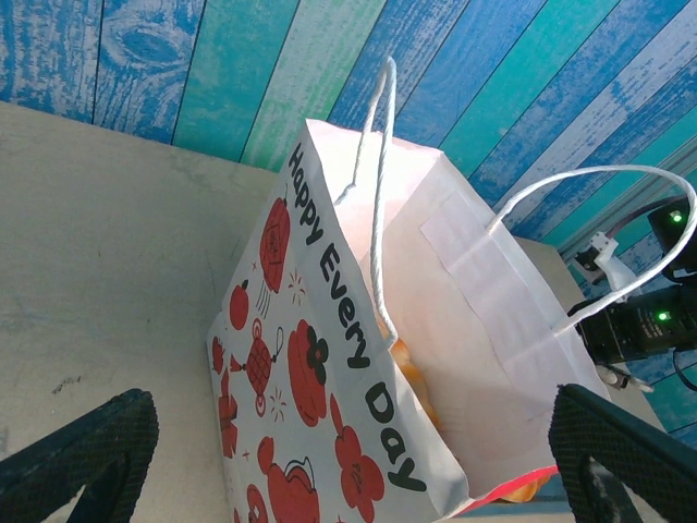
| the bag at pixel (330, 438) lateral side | left |
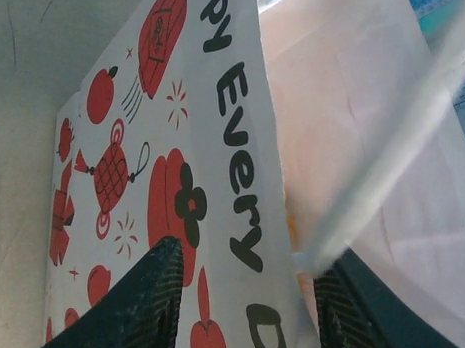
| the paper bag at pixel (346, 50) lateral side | right |
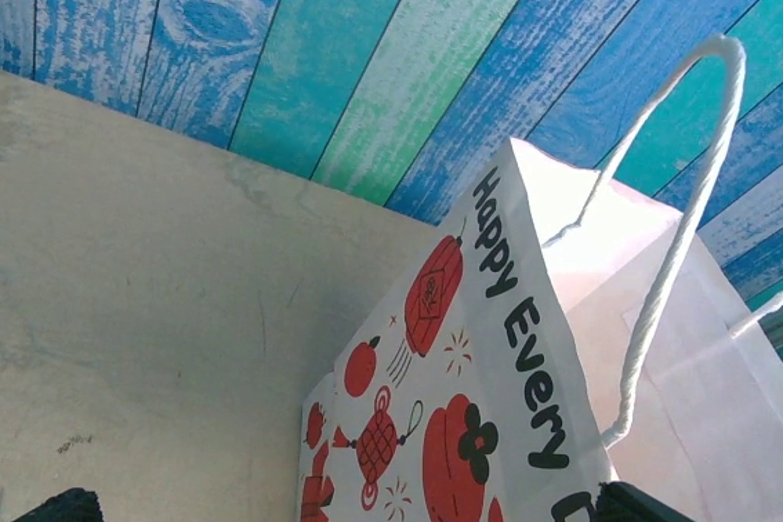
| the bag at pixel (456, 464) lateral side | right |
